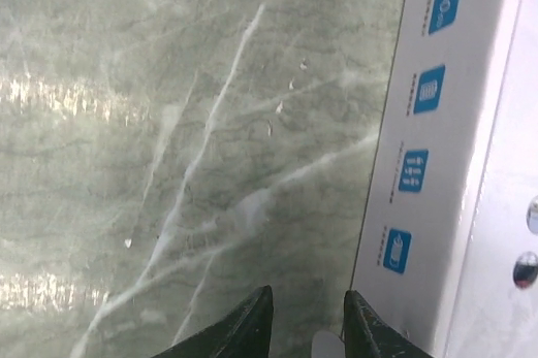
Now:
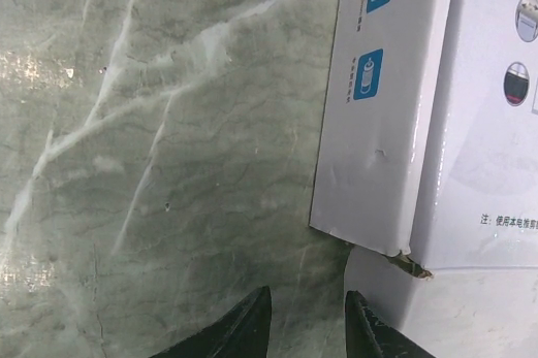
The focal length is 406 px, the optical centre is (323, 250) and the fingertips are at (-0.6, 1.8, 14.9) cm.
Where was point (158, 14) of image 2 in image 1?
[207, 189]
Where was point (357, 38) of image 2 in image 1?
[389, 209]
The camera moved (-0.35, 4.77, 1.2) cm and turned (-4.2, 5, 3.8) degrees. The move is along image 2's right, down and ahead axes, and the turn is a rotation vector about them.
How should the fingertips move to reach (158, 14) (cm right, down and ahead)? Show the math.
Same point in image 1: (207, 189)
Lens distortion: small
With the camera's turn undone = (207, 189) rotated by (4.2, -5, -3.8) degrees = (161, 165)
Disparity in y = 165 - 14 = 151 px
Pixels from centre = 165 - 250 = -85 px
Depth = (focal length * move down - pixels from centre * move ahead) / disparity = (406 * 4.77 - (-85) * 1.2) / 151 = (1936.62 - (-102)) / 151 = 2038.62 / 151 = 13.5 cm
Right of the camera: about -5.6 cm
Down from the camera: about -8.0 cm
From the fingertips = (right, down, depth) - fingertips = (-5.6, -8.0, 13.5) - (-0.6, 1.8, 14.9) = (-5.0, -9.8, -1.4) cm
If I closed now, would that point be between the fingertips? no
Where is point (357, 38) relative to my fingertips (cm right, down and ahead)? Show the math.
Same point in image 1: (389, 209)
Lens distortion: small
With the camera's turn undone = (389, 209) rotated by (4.2, -5, -3.8) degrees = (350, 176)
Disparity in y = 176 - 38 = 138 px
Pixels from centre = 176 - 250 = -74 px
Depth = (focal length * move down - pixels from centre * move ahead) / disparity = (406 * 4.77 - (-74) * 1.2) / 138 = (1936.62 - (-88.8)) / 138 = 2025.42 / 138 = 14.7 cm
Right of the camera = (x - centre x) * depth / focal length = (357 - 323) * 14.7 / 406 = 1.2 cm
Down from the camera = (y - centre y) * depth / focal length = (38 - 250) * 14.7 / 406 = -7.7 cm
From the fingertips = (right, down, depth) - fingertips = (1.2, -7.7, 14.7) - (-0.6, 1.8, 14.9) = (1.8, -9.5, -0.2) cm
If I closed now, would that point be between the fingertips? no
